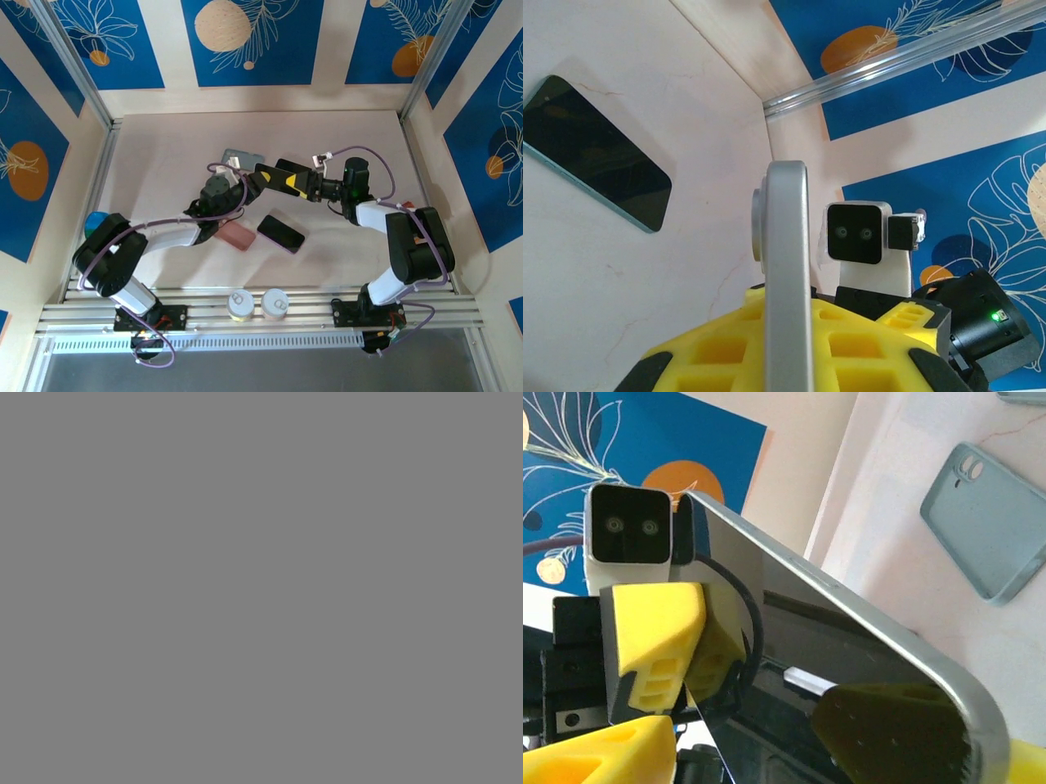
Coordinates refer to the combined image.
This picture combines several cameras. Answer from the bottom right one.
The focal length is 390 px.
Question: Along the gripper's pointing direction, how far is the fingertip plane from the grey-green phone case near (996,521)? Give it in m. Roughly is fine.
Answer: 0.21 m.

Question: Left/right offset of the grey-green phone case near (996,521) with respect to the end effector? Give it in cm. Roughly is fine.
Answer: 15 cm right.

